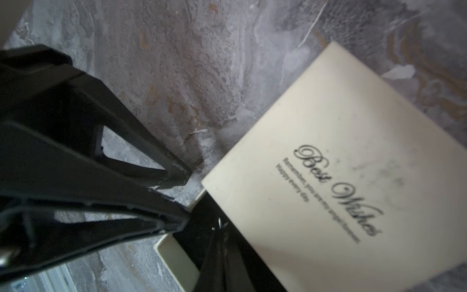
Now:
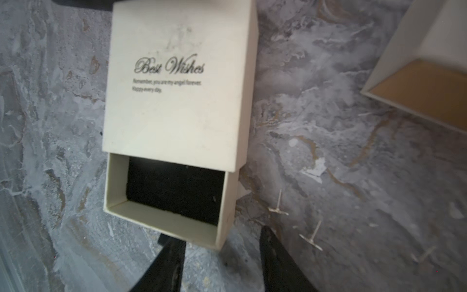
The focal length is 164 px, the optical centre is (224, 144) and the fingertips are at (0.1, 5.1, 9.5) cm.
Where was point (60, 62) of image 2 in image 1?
[111, 76]
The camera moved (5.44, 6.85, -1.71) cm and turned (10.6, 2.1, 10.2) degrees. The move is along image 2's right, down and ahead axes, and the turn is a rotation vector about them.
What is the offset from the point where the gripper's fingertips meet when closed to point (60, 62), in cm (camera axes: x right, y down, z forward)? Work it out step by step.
In image 1: (111, 76)
Lens distortion: small
With the camera's turn undone = (111, 76) rotated by (-10.6, -2.1, -10.2) degrees = (100, 129)
Shift in y = 129 - 62 = 67 px
Pixels from centre = 129 - 144 = -15 px
Depth = (focal length · move down - pixels from centre · move ahead) / shift = (164 · 6.85 - (-15) · (-1.71)) / 67 = (1123.4 - 25.65) / 67 = 1097.75 / 67 = 16.4 cm
Right of the camera ≈ -16.4 cm
Down from the camera ≈ -7.6 cm
Offset = (right, down, depth) - fingertips = (-16.4, -7.6, 16.4) - (0.1, 5.1, 9.5) = (-16.5, -12.7, 6.9) cm
Would the fingertips close on that exact spot? no
